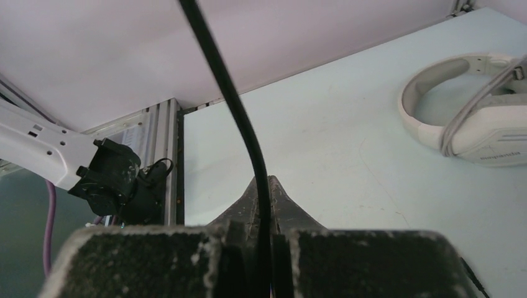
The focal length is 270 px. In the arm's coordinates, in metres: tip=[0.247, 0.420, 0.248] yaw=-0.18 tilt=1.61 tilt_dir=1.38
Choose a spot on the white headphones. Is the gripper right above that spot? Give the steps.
White headphones: pixel (483, 136)
Going straight down, the gripper lands at: (317, 290)
Gap right in the image ~ 0.222 m
Gap up in the image ~ 0.132 m
Image right, in the arm's axes = (cos(yaw), sin(yaw)) = (cos(-0.18), sin(-0.18)) = (0.984, -0.179)
Image up, in the arm's axes = (-sin(yaw), cos(yaw)) = (0.179, 0.984)
Move = gap right * image right + gap up * image up = 0.222 * (0.984, -0.179) + 0.132 * (0.179, 0.984) = (0.242, 0.090) m
Goal = tip + move = (0.247, 0.420) + (0.242, 0.090) = (0.489, 0.510) m
Distance to move = sqrt(0.242**2 + 0.090**2) = 0.258 m
Lined up (within 0.02 m)? 0.258 >= 0.02, so no
